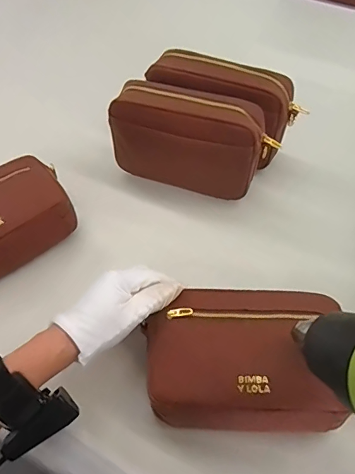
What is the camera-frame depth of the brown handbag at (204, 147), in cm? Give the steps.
Opposite edges: (111, 101), (279, 146)
Physical size parallel to the image plane ≈ 22.5 cm
Apparent size = √((279 - 111)² + (146 - 101)²) = 174 px
Focal length ≈ 430 px
Distance from the camera = focal length · physical size / apparent size = 430 · 22.5 / 174 = 55.6 cm
